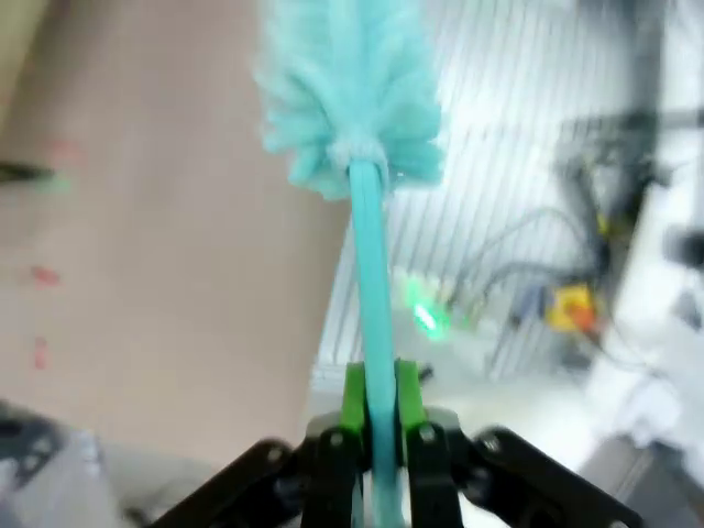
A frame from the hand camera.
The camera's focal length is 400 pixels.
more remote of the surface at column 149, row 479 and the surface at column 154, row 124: The surface at column 149, row 479
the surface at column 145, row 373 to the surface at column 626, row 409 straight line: 89.9 centimeters
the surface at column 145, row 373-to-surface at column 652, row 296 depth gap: 11.6 centimeters
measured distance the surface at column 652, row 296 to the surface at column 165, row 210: 82.0 centimeters
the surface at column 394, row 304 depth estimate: 65.3 centimeters
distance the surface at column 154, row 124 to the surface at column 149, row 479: 179.0 centimeters
